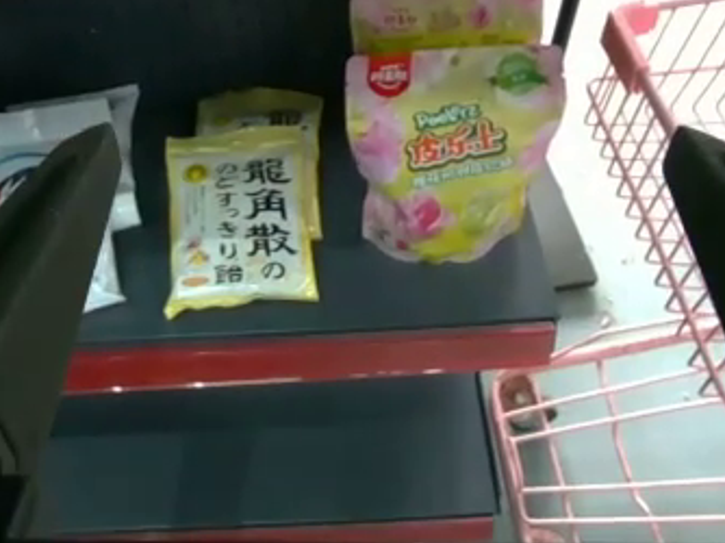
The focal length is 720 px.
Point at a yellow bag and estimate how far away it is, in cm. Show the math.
Pixel: (242, 246)
Endpoints: (170, 226), (304, 216)
Apparent size = √((304 - 170)² + (226 - 216)²) = 134 px
Real size ≈ 12.1 cm
Distance from the camera = focal length · real size / apparent size = 720 · 12.1 / 134 = 65.0 cm
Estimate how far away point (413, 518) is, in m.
0.879
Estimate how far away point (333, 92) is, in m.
0.777
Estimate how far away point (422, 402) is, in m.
0.960
